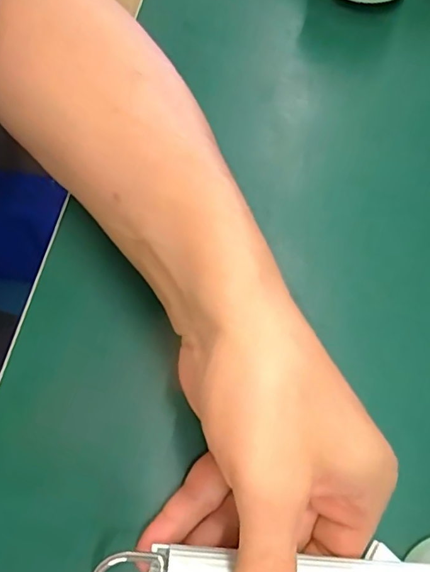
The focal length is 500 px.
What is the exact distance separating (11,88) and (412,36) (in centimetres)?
29.2

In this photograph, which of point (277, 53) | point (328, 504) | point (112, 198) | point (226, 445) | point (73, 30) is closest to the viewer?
point (226, 445)

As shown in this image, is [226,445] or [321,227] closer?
[226,445]

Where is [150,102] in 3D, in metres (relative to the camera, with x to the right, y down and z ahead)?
(-0.032, -0.087, 0.242)

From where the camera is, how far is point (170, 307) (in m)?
0.23

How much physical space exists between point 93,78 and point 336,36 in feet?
0.70

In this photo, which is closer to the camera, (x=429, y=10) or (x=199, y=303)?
(x=199, y=303)

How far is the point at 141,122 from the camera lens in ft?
0.77

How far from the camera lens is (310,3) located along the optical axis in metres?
0.39

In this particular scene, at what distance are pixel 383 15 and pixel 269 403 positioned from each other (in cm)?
33.7

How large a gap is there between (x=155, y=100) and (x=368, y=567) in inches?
8.96

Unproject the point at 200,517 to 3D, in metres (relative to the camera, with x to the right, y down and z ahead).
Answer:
(-0.007, 0.105, 0.216)

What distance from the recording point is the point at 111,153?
233mm

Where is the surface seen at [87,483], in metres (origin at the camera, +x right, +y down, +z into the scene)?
(-0.064, 0.099, 0.237)

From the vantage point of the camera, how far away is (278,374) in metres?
0.17

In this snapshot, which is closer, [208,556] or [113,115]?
[208,556]

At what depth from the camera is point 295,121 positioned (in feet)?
1.14

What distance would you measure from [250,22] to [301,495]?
0.37m

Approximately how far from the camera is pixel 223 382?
0.18 m

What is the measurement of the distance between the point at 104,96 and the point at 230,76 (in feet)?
0.54

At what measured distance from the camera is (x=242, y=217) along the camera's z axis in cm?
20.9

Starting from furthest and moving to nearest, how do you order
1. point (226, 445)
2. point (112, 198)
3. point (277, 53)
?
1. point (277, 53)
2. point (112, 198)
3. point (226, 445)

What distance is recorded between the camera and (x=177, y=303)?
0.711 feet
